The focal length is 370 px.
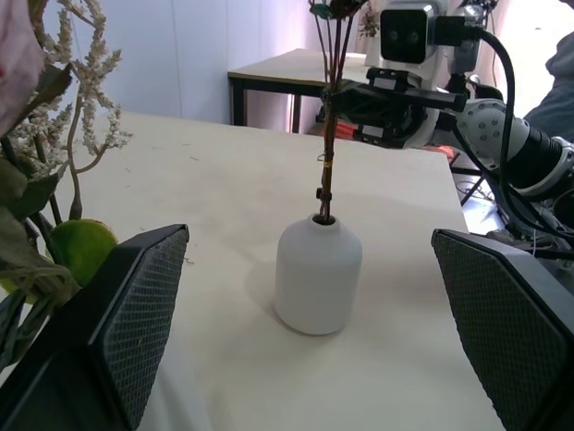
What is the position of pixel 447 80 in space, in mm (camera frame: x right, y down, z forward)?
(131, -110, 297)

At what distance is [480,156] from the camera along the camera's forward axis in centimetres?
34.4

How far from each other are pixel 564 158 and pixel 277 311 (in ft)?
0.990

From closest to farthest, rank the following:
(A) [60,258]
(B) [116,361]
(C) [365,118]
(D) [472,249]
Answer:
1. (B) [116,361]
2. (D) [472,249]
3. (A) [60,258]
4. (C) [365,118]

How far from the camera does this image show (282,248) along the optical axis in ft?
0.977

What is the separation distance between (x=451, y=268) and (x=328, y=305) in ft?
0.676

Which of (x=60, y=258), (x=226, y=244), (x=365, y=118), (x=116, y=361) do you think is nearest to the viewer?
(x=116, y=361)

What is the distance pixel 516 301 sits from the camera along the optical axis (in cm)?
6.8

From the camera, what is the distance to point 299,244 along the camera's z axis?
28.8 centimetres

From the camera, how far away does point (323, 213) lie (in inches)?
11.49

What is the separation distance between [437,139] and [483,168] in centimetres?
5.6

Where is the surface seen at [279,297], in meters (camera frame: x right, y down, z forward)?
(-0.006, 0.070, 0.313)

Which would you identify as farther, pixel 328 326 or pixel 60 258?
pixel 328 326

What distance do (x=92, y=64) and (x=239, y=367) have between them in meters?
0.248

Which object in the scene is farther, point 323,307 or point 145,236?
point 323,307

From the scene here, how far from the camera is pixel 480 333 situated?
7.8 cm

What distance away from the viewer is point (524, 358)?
0.064 metres

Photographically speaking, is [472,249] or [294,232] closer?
[472,249]

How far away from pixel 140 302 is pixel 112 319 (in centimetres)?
1.0

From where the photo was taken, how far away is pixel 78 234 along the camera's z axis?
12.2 cm

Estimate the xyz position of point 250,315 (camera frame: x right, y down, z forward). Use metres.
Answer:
(-0.034, 0.094, 0.341)

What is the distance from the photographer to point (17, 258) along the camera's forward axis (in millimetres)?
70

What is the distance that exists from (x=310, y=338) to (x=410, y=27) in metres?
0.261
